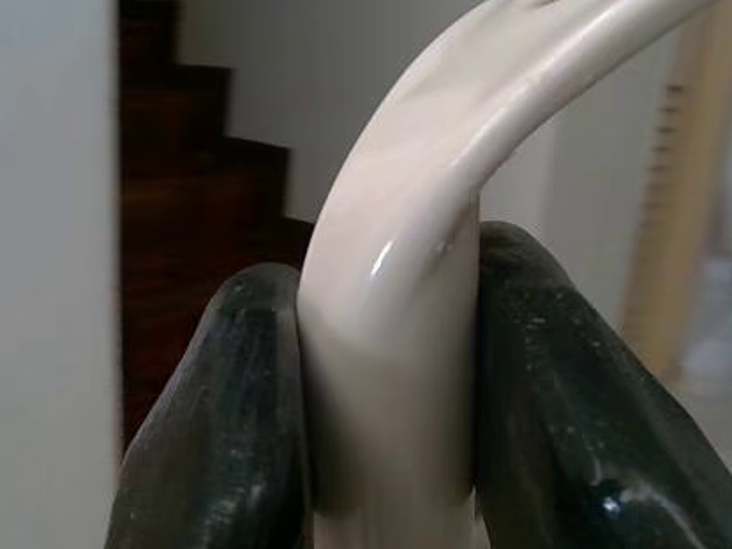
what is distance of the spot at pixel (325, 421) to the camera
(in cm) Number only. 7.5
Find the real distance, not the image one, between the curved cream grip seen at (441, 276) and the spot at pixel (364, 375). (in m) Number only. 0.012
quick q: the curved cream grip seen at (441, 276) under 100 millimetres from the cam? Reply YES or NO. YES
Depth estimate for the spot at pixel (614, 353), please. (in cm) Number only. 6.4
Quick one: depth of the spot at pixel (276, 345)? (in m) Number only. 0.066
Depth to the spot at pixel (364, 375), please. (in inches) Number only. 2.8
